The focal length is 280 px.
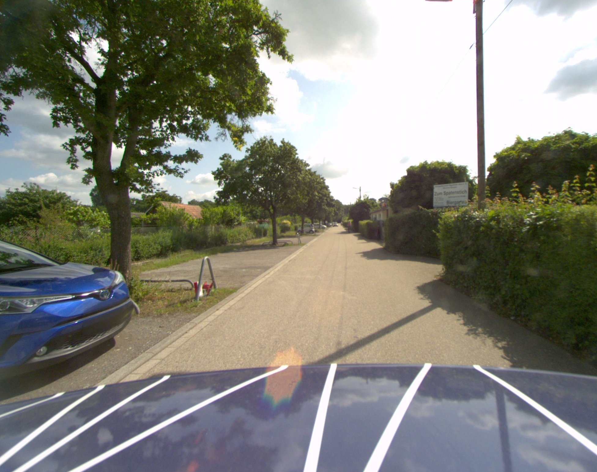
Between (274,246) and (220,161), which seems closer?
(220,161)

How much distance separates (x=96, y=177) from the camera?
6064 mm

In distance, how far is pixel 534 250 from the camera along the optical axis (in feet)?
11.9

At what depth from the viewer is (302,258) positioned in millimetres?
13542

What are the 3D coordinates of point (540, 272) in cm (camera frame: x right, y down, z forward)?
(335, 51, 345)

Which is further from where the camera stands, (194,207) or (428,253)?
(194,207)

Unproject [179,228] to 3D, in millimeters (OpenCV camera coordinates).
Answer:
(-7862, -511, 20037)

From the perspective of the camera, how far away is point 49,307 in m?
3.30

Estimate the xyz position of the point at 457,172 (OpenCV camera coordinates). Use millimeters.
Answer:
(7743, -3061, 12509)

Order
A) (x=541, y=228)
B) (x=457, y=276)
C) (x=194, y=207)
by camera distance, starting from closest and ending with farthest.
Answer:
1. (x=541, y=228)
2. (x=457, y=276)
3. (x=194, y=207)

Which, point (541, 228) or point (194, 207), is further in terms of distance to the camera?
point (194, 207)

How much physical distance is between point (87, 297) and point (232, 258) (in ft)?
35.5

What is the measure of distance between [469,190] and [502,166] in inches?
58.2

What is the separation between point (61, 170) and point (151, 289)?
2.99 m

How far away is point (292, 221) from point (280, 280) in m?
59.4

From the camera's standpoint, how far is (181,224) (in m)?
19.9

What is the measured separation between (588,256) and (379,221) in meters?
22.7

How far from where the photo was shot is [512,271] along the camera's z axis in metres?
4.02

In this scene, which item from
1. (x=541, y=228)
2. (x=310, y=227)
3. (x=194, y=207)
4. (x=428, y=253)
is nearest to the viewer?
(x=541, y=228)

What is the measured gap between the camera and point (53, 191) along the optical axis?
70.2 feet

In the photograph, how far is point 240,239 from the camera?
85.2ft

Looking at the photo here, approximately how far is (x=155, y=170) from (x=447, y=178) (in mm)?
11550

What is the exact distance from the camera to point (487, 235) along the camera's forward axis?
187 inches
